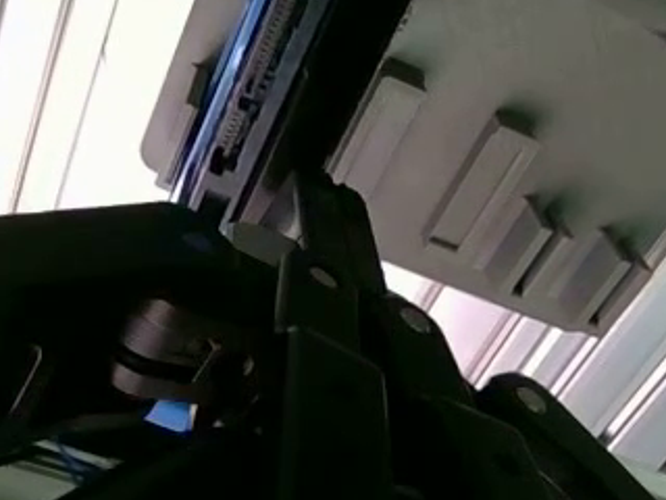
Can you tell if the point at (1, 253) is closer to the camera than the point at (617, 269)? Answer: Yep.
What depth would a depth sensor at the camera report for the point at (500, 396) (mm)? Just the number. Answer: 122
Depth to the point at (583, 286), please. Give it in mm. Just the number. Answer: 339
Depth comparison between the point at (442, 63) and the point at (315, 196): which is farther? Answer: point at (442, 63)
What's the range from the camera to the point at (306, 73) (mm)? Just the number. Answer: 154
